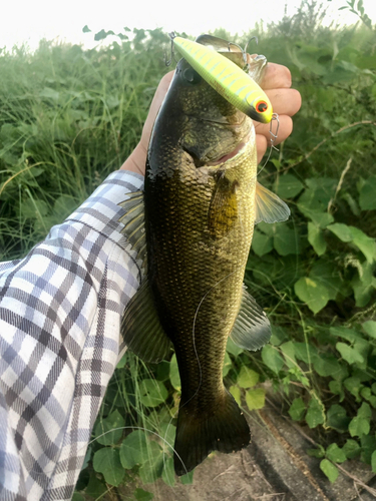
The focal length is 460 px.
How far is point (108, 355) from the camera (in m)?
0.404
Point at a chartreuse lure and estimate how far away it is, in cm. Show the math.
Position in the image: (227, 79)
Opposite edges: (170, 33), (272, 117)
Apparent span = √((272 - 170)² + (117 - 33)²) = 132 px
Physical span ≈ 8.2 cm
Distance from the camera = focal length × physical span / apparent span = 460 × 8.2 / 132 = 28.6 cm
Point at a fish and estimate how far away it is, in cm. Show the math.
Position in the image: (199, 255)
Opposite edges: (193, 468), (199, 38)
Apparent span = √((199 - 193)² + (468 - 38)²) = 430 px
Physical span ≈ 35.0 cm
Distance from the camera = focal length × physical span / apparent span = 460 × 35.0 / 430 = 37.4 cm
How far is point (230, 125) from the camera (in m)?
0.355
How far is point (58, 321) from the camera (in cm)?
37.6
